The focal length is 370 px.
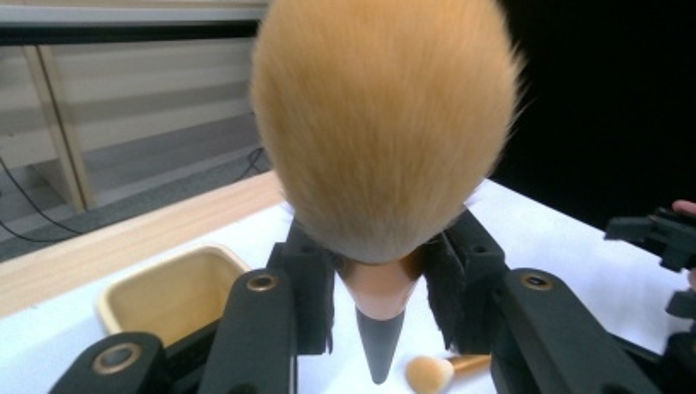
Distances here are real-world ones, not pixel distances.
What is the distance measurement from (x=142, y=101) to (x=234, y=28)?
0.530m

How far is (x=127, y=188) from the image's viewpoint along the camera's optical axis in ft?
5.029

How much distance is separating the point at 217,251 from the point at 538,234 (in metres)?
0.450

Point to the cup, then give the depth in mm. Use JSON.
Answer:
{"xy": [174, 290], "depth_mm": 244}

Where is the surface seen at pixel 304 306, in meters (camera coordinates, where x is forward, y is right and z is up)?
(0.081, -0.010, -0.024)

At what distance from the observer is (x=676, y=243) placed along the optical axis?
1.142 ft

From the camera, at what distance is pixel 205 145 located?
178.5 cm

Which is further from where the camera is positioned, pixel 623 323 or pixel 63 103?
pixel 63 103

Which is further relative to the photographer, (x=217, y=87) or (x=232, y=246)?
(x=217, y=87)

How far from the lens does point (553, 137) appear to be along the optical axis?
108.5 cm

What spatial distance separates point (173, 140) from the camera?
1634mm

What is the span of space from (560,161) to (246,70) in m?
1.337

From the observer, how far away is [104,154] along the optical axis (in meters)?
1.411

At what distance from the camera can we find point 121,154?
4.823 ft

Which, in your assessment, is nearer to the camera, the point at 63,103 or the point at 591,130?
the point at 591,130

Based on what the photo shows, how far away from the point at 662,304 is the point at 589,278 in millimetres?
80

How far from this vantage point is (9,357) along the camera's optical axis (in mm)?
270

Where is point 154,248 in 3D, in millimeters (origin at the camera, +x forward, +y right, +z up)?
(409, -216, -57)
